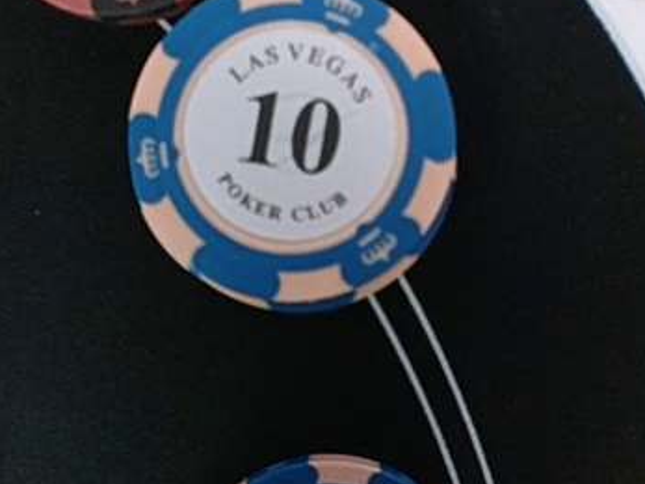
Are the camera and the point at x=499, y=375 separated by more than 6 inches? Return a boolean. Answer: false
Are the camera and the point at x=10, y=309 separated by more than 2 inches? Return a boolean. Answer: true
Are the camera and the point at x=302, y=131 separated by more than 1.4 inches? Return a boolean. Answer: true
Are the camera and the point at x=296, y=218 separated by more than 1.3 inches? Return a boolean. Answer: true
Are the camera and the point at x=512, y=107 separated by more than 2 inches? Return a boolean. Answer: true
